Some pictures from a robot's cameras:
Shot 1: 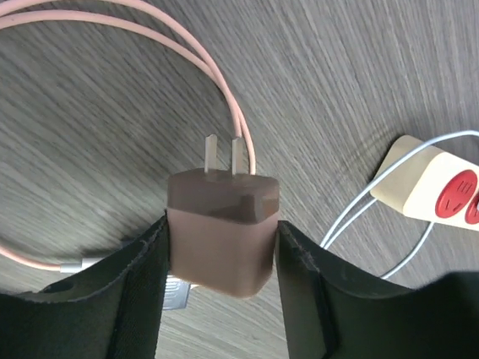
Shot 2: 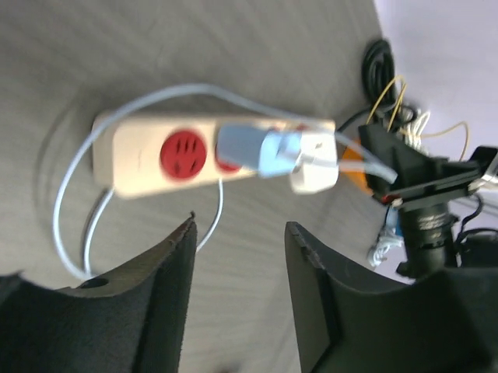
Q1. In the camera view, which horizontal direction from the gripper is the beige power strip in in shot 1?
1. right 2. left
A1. 1

